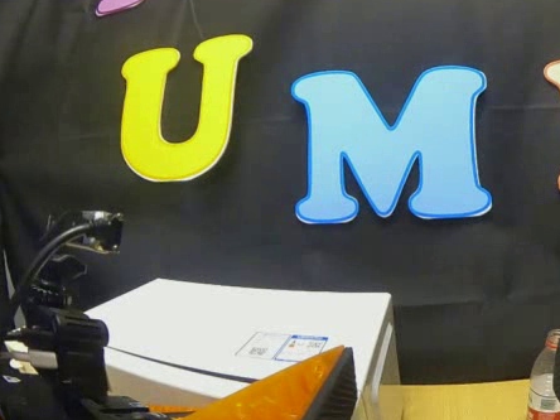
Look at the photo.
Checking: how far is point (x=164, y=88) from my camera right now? approximately 31.8 in
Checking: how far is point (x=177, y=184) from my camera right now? approximately 31.8 in
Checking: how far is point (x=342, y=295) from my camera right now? approximately 23.8 in
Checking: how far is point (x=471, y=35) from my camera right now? approximately 24.4 in
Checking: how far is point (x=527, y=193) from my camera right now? approximately 23.8 in
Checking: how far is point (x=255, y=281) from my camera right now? approximately 30.7 in
